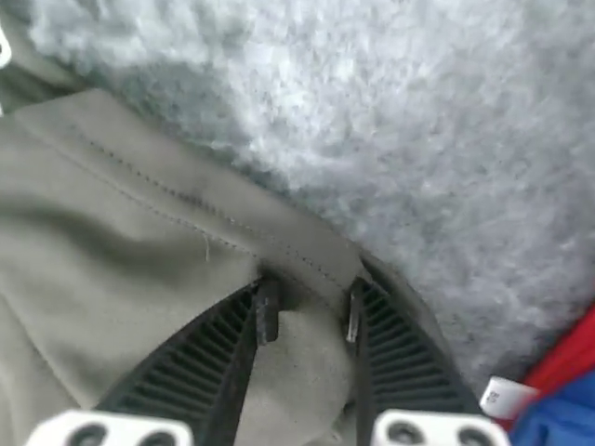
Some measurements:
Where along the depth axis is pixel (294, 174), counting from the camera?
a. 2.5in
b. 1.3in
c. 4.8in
c
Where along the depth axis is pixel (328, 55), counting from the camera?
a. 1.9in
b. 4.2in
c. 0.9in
b
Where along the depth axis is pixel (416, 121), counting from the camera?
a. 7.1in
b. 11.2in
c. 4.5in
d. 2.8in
c
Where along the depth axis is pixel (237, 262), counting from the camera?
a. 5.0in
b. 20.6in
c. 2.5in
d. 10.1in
a
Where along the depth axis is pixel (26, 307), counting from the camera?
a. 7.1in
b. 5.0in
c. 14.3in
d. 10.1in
b
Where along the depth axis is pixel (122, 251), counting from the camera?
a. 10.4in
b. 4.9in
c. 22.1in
b
